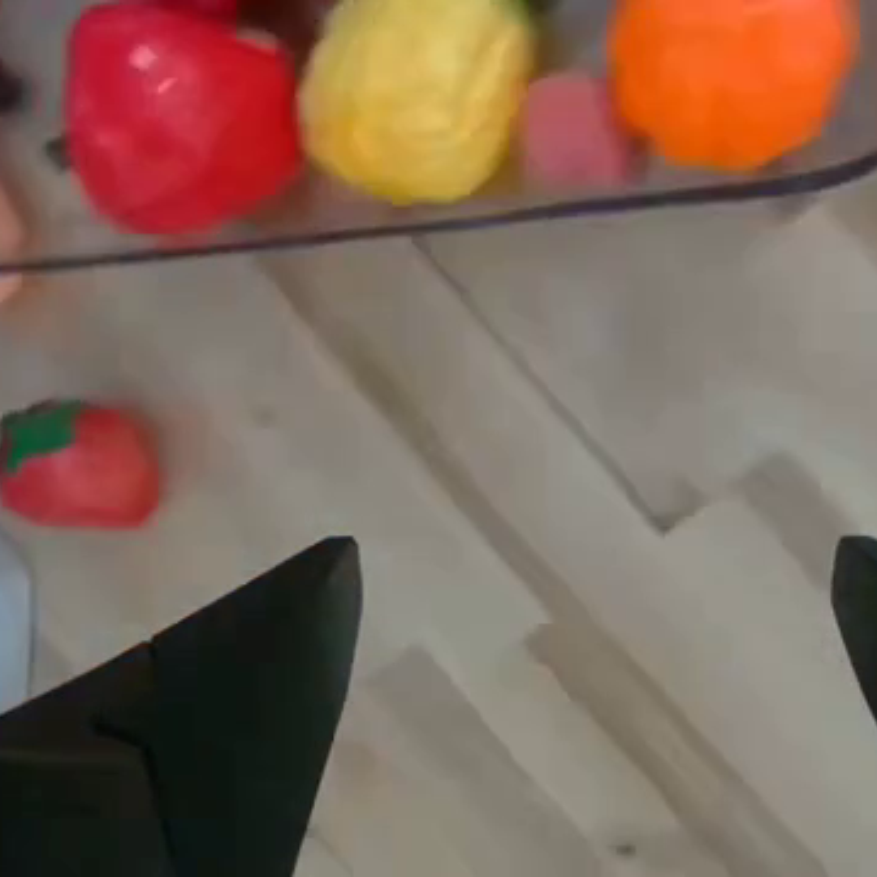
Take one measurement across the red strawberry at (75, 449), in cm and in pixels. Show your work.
Real span ≈ 3.8 cm
Opposite edges: (75, 403), (75, 524)
Span in the image = 524 - 403 = 121 px
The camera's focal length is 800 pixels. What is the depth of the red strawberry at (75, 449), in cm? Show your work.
Distance = focal length * real span / span in the image = 800 * 3.8 / 121 = 25.1 cm
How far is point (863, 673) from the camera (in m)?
0.101
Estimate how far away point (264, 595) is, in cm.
8.5
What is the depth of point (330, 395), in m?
0.248
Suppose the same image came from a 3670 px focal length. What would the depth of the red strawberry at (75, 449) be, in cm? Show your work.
Distance = focal length * real span / span in the image = 3670 * 3.8 / 121 = 115.3 cm
